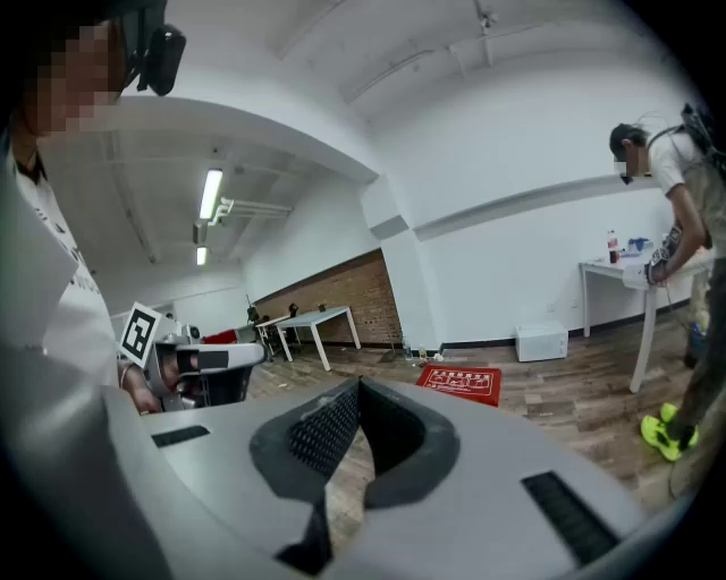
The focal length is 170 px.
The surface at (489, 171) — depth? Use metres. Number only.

1.17

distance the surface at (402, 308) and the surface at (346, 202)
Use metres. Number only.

1.62

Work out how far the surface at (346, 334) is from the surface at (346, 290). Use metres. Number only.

0.77

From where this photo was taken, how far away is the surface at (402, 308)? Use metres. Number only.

1.97

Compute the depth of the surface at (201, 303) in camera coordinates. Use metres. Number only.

4.08

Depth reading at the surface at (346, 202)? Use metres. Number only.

2.22

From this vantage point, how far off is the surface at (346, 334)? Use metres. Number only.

2.87

